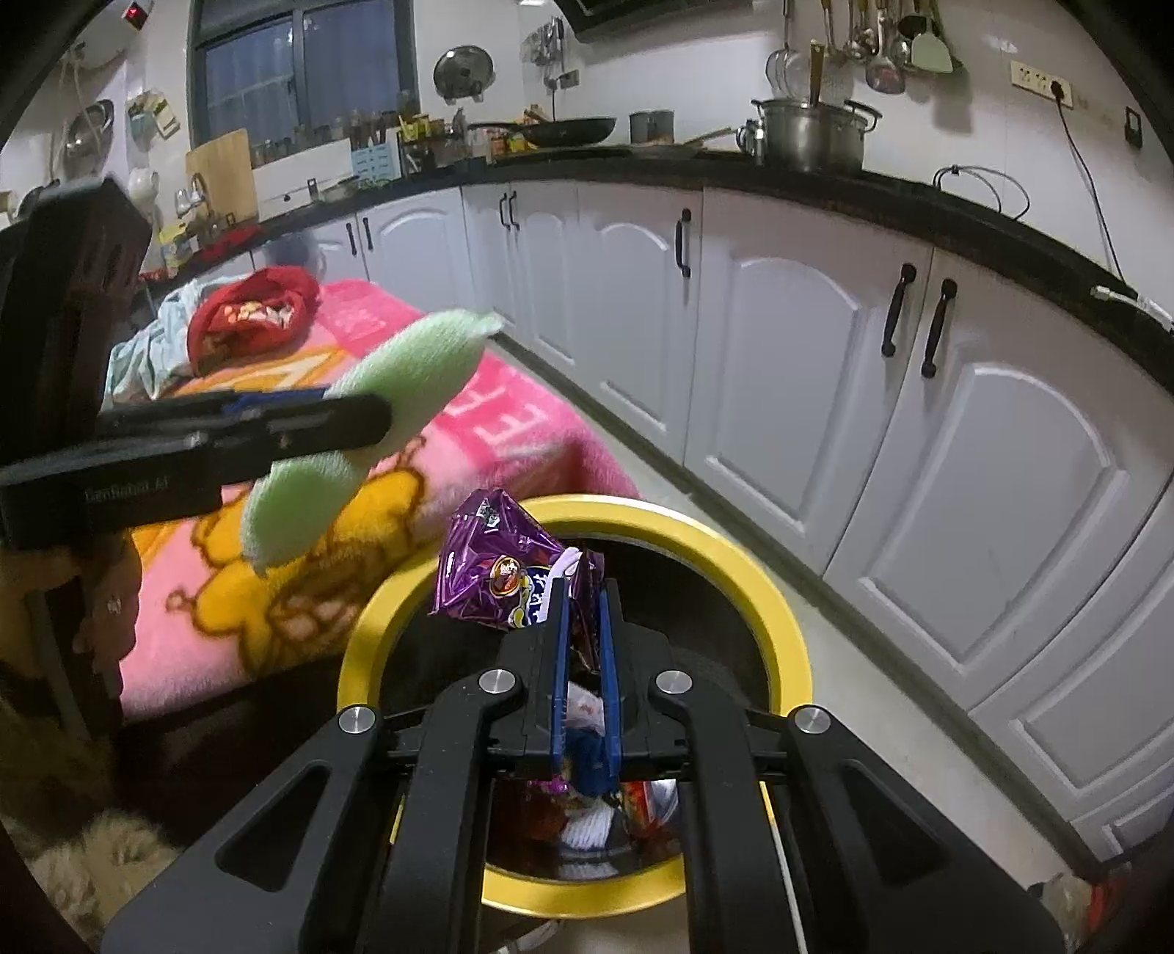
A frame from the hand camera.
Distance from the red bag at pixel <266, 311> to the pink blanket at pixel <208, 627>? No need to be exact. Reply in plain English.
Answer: The segment joining the pink blanket at pixel <208, 627> and the red bag at pixel <266, 311> has a length of 45 centimetres.
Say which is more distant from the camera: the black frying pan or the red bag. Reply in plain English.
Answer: Looking at the black frying pan and the red bag, the one further back is the black frying pan.
